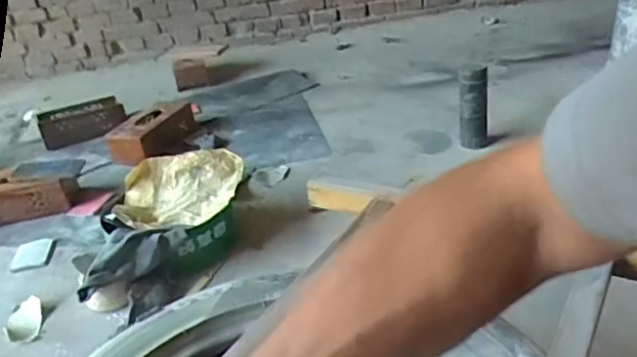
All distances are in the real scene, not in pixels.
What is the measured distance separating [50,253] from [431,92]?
1140 mm

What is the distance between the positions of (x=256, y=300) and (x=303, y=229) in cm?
44.2

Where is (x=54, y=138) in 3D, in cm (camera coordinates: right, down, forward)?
(-81.4, -12.5, 174.5)

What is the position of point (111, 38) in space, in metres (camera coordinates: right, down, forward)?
(-0.886, -0.601, 2.429)

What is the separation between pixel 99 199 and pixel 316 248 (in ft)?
2.082

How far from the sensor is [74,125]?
1747 mm

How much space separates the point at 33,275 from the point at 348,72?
1.272 m

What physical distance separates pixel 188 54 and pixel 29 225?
103.8cm

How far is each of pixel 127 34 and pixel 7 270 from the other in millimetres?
1482

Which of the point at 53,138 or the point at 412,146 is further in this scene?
the point at 53,138

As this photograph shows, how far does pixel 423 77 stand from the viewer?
5.953 ft

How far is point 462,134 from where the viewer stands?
139.6cm

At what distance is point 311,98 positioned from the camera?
1.833m

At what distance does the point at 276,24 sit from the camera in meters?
2.502

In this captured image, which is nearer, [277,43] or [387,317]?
[387,317]

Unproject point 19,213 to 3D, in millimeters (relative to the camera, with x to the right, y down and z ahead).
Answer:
(-716, 83, 1353)

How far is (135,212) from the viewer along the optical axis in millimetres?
1181

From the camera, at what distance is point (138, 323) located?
0.692 meters

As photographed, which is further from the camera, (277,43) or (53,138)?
(277,43)

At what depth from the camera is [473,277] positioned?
0.952ft

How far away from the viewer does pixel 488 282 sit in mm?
292

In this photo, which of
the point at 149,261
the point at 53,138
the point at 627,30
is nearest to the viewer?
the point at 149,261

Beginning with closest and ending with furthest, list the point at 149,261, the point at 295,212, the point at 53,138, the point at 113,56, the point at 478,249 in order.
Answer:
1. the point at 478,249
2. the point at 149,261
3. the point at 295,212
4. the point at 53,138
5. the point at 113,56
